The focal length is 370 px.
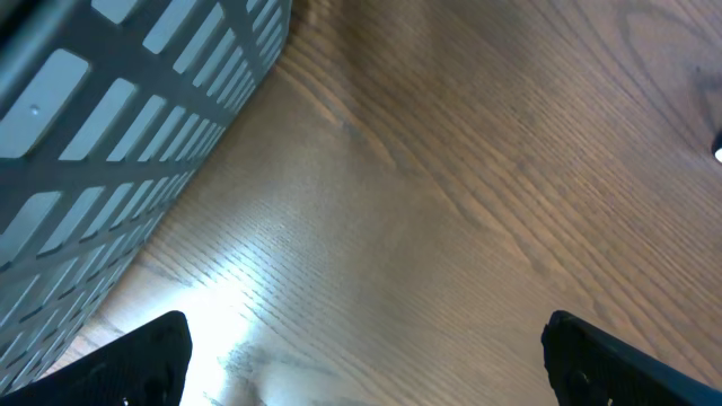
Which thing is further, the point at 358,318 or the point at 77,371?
the point at 358,318

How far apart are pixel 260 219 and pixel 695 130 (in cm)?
43.2

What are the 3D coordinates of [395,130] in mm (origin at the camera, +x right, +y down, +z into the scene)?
(27, -64, 322)

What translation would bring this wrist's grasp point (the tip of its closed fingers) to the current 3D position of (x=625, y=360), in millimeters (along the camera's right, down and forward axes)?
(48, -5, -29)

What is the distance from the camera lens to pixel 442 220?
33.3 centimetres

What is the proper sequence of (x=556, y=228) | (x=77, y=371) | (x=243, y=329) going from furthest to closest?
1. (x=556, y=228)
2. (x=243, y=329)
3. (x=77, y=371)

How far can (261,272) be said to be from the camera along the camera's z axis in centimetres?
31.3

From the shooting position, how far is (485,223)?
339 millimetres

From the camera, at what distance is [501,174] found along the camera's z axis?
338mm

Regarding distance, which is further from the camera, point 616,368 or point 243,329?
point 243,329

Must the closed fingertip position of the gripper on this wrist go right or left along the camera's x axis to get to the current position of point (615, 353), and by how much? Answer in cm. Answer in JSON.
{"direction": "right", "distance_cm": 4.8}

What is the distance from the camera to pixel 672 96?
35.7cm

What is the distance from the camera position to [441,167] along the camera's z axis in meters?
0.330

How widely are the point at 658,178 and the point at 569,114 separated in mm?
117

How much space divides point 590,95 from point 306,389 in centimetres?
38.0

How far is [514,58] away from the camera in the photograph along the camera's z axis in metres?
0.333

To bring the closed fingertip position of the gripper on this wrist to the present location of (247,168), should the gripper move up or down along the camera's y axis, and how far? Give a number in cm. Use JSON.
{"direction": "up", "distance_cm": 6.3}

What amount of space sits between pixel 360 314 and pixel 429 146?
6.38 inches

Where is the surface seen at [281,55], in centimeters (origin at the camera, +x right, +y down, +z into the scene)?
(-6.9, -12.4, 30.5)

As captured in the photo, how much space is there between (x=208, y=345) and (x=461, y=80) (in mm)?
321

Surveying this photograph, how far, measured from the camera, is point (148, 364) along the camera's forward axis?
8.1 cm

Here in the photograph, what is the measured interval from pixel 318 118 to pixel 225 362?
0.737 ft

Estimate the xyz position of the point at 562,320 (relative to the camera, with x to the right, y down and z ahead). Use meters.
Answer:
(0.046, 0.027, 0.085)

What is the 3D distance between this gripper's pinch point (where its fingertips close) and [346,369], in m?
0.261

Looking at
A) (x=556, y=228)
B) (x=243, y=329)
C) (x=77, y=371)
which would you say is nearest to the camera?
(x=77, y=371)

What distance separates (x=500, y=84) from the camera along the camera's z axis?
1.091 ft

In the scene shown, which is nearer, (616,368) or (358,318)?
(616,368)
